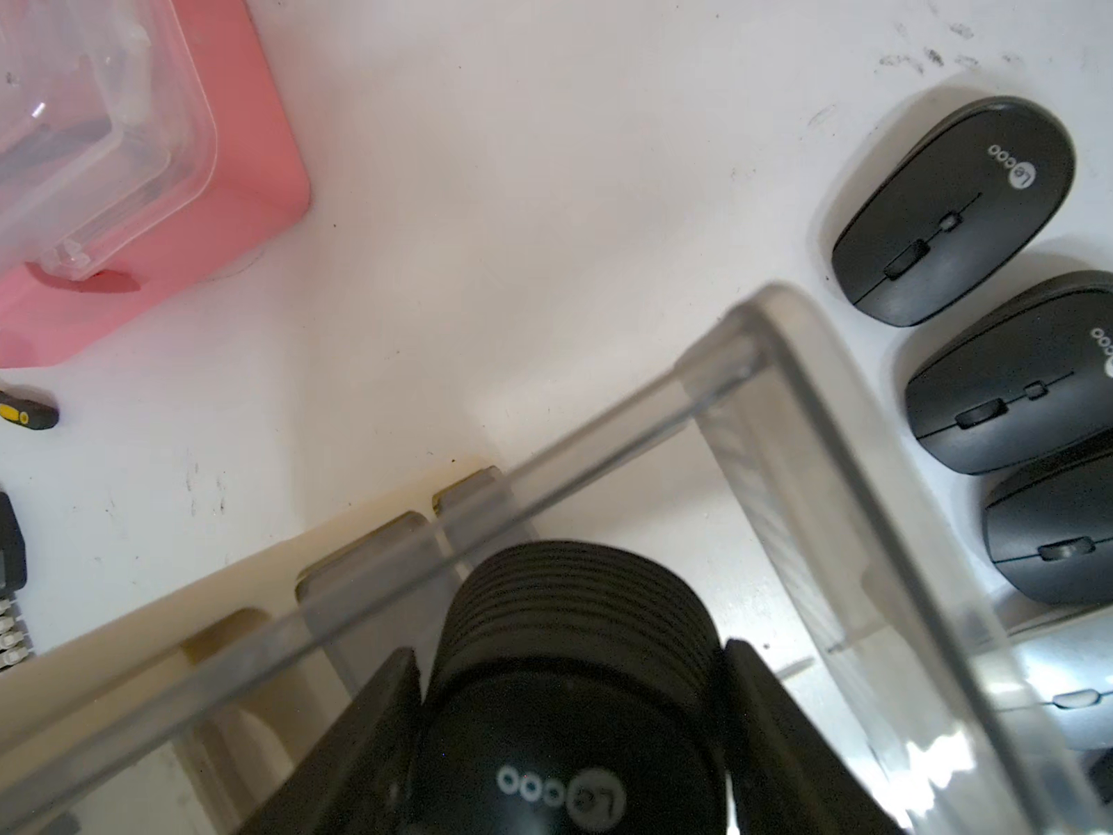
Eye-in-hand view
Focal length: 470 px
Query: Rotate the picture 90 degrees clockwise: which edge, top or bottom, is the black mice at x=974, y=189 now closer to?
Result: Bottom
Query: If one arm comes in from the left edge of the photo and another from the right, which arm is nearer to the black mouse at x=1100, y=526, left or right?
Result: Right
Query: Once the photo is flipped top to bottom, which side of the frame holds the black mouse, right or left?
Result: Right
